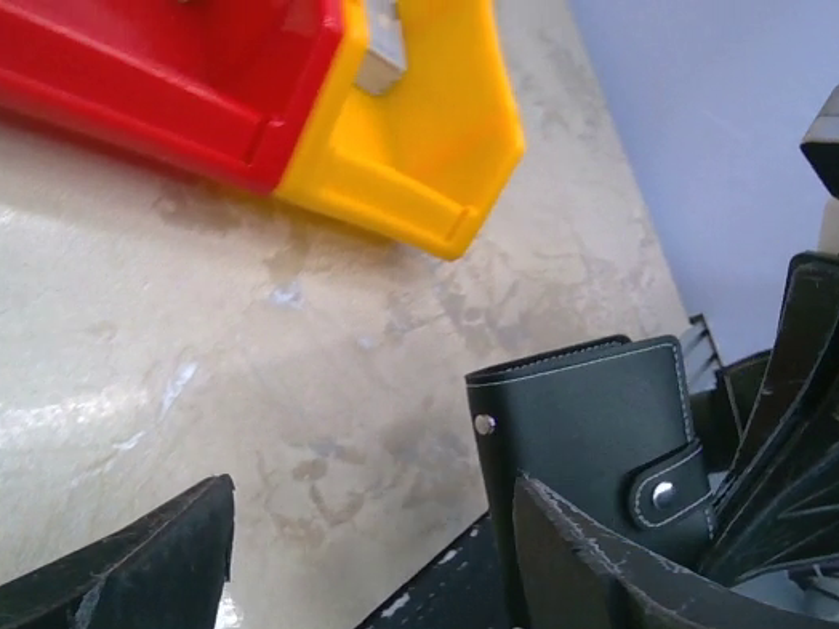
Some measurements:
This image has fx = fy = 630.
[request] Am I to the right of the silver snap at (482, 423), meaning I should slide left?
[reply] no
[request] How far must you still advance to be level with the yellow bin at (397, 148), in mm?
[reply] 258 mm
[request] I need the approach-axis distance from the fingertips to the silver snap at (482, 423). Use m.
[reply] 0.048 m
